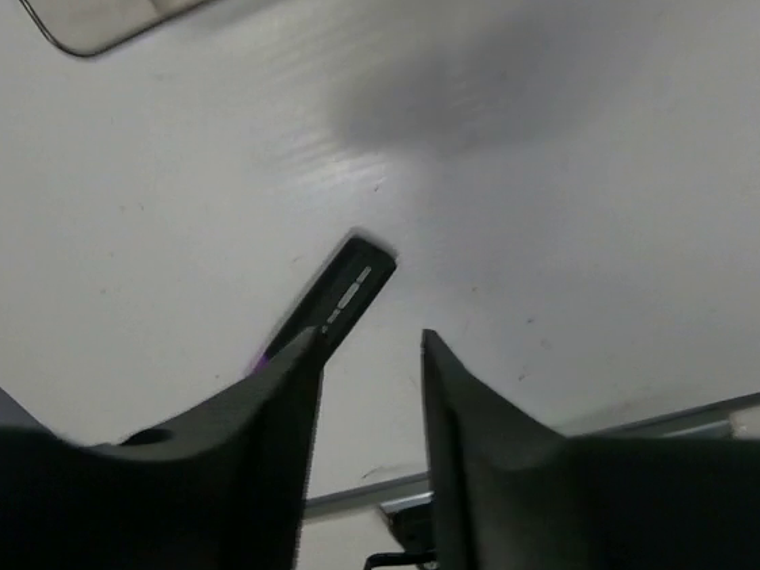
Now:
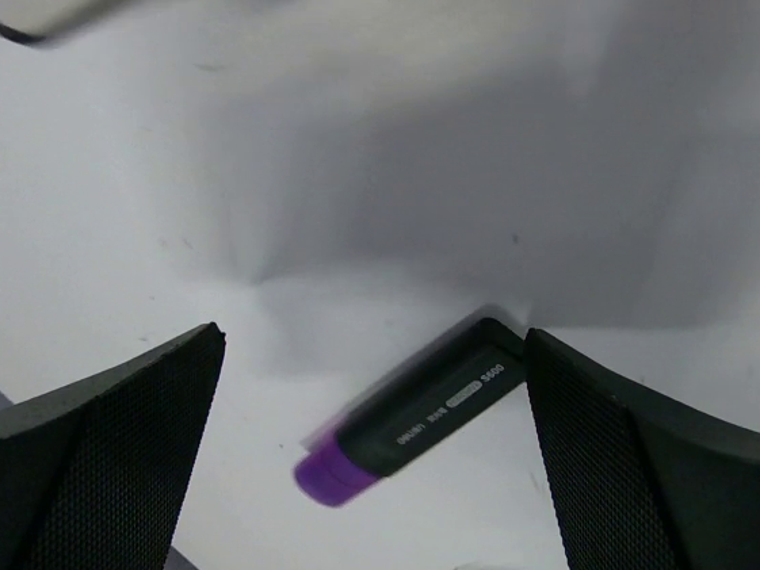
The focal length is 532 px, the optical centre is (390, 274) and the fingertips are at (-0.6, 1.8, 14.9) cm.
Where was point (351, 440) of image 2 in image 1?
[279, 351]
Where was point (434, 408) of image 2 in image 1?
[330, 310]
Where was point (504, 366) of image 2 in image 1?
[371, 266]
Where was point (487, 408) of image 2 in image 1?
[370, 301]
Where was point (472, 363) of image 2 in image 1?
[350, 268]
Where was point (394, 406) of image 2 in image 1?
[304, 312]
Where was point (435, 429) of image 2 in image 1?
[335, 329]
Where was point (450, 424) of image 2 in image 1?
[345, 322]
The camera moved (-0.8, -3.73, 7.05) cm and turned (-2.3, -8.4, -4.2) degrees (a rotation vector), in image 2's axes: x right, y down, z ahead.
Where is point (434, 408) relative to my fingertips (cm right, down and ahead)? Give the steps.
Same point in image 1: (330, 310)
Lens distortion: small
With the camera's turn undone = (330, 310) rotated by (2.3, 8.4, 4.2) degrees = (407, 287)
Disparity in y = 287 - 408 = -121 px
Pixels from centre = 287 - 274 = 13 px
Depth = (focal length * move down - pixels from centre * move ahead) / disparity = (532 * (-3.73) - 13 * 7.05) / (-121) = (-1984.36 - 91.65) / (-121) = -2076.01 / (-121) = 17.2 cm
Right of the camera = (x - centre x) * depth / focal length = (434 - 390) * 17.2 / 532 = 1.4 cm
Down from the camera = (y - centre y) * depth / focal length = (408 - 274) * 17.2 / 532 = 4.3 cm
Offset = (right, down, depth) - fingertips = (1.4, 4.3, 17.2) - (-0.6, 1.8, 14.9) = (2.0, 2.5, 2.3) cm
Between the fingers? no
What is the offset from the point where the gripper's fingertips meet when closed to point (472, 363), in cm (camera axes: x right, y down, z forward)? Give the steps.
Same point in image 1: (350, 268)
Lens distortion: small
With the camera's turn undone = (350, 268) rotated by (2.3, 8.4, 4.2) degrees = (429, 247)
Disparity in y = 247 - 363 = -116 px
Pixels from centre = 247 - 274 = -27 px
Depth = (focal length * move down - pixels from centre * move ahead) / disparity = (532 * (-3.73) - (-27) * 7.05) / (-116) = (-1984.36 - (-190.35)) / (-116) = -1794.01 / (-116) = 15.5 cm
Right of the camera = (x - centre x) * depth / focal length = (472 - 390) * 15.5 / 532 = 2.4 cm
Down from the camera = (y - centre y) * depth / focal length = (363 - 274) * 15.5 / 532 = 2.6 cm
Offset = (right, down, depth) - fingertips = (2.4, 2.6, 15.5) - (-0.6, 1.8, 14.9) = (3.0, 0.8, 0.6) cm
Between the fingers? maybe
